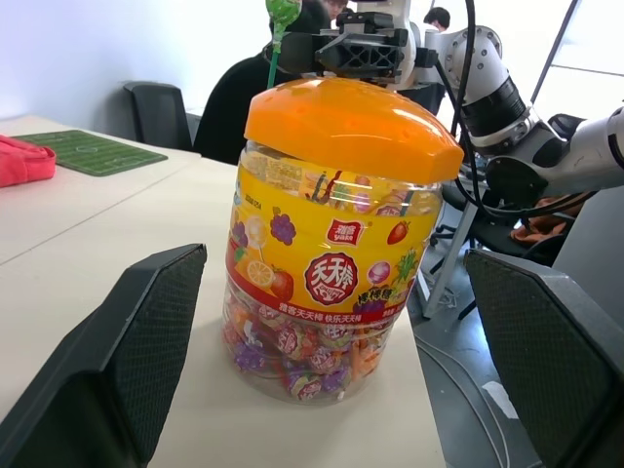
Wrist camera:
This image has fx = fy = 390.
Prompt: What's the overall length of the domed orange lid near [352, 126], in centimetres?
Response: 11.3 centimetres

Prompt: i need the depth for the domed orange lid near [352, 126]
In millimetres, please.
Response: 184 millimetres

